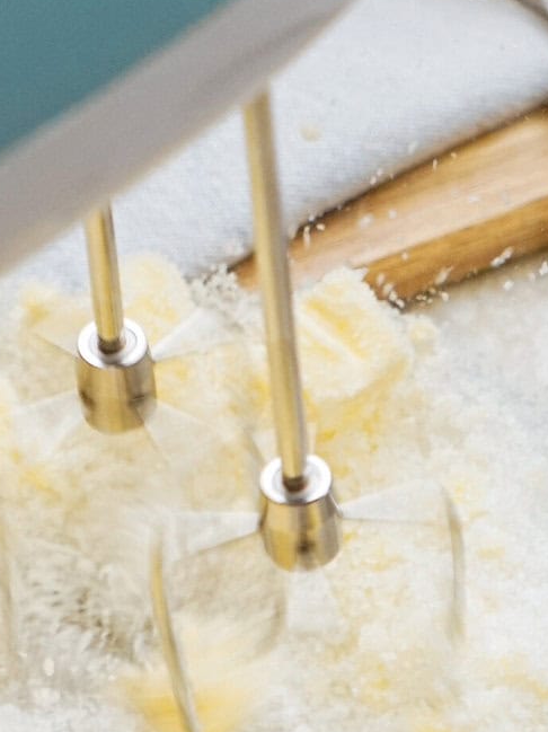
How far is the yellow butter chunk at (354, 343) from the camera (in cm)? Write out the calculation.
Edges: (345, 270), (345, 429)
Real size ≈ 2.6 cm
Size in pixels = 429 − 270 = 159 px
Focal length ≈ 4480 px
Distance = focal length × real size / size in pixels = 4480 × 2.6 / 159 = 73.3 cm
